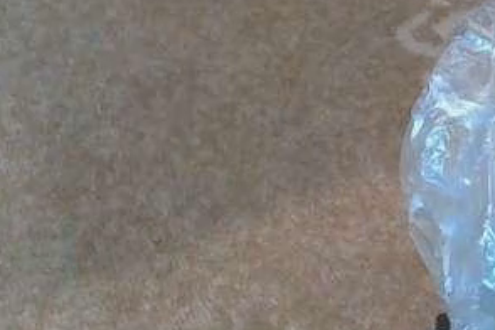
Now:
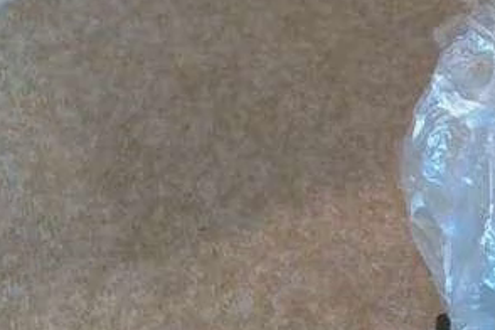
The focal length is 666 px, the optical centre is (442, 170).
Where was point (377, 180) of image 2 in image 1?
[340, 186]
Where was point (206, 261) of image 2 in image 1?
[161, 275]
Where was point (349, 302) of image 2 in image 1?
[311, 312]
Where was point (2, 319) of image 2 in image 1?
out of view
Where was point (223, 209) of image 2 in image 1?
[178, 220]
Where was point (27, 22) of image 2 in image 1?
out of view
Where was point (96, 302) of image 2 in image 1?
[46, 321]
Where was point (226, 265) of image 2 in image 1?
[183, 278]
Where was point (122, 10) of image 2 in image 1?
[71, 16]
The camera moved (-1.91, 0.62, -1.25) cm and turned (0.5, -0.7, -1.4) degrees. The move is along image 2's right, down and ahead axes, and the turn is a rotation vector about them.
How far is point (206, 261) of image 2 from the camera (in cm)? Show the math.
In image 1: (161, 275)
Lens distortion: small
With the camera's turn undone = (161, 275) rotated by (-0.5, 0.7, 1.4) degrees = (168, 274)
Disparity in x = 168 - 206 = -38 px
Pixels from centre = 168 - 442 = -274 px
Depth = (focal length · move right - pixels from centre · move ahead) / disparity = (666 · (-1.91) - (-274) · (-1.25)) / (-38) = (-1272.06 - 342.5) / (-38) = -1614.56 / (-38) = 42.5 cm
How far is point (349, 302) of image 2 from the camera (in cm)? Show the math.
In image 1: (311, 312)
Lens distortion: small
With the camera's turn undone = (311, 312) rotated by (-0.5, 0.7, 1.4) degrees = (316, 315)
Disparity in x = 316 - 349 = -33 px
Pixels from centre = 316 - 442 = -126 px
Depth = (focal length · move right - pixels from centre · move ahead) / disparity = (666 · (-1.91) - (-126) · (-1.25)) / (-33) = (-1272.06 - 157.5) / (-33) = -1429.56 / (-33) = 43.3 cm
